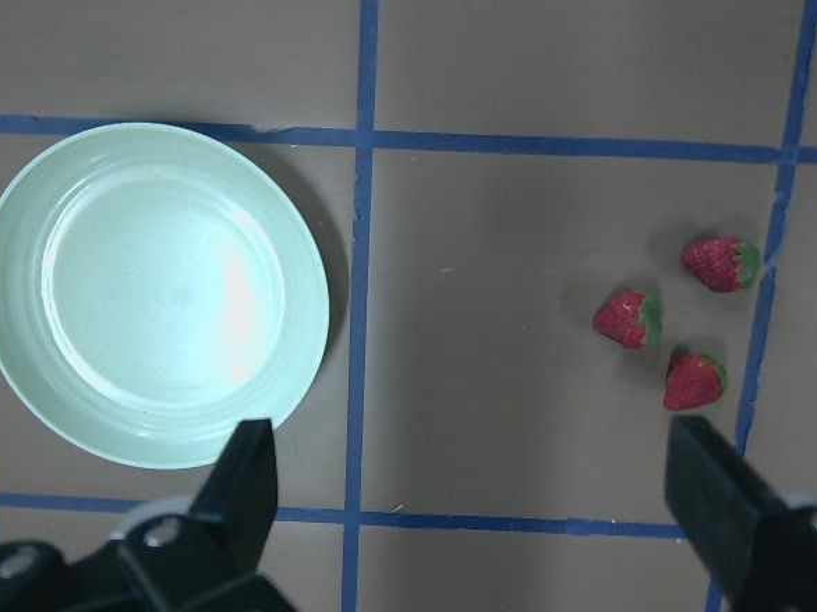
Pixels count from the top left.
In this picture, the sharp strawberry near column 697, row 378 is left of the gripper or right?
Right

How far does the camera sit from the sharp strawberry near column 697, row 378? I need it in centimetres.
36.5 centimeters

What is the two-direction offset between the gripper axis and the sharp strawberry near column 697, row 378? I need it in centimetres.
Right 13.8 centimeters, down 6.1 centimeters

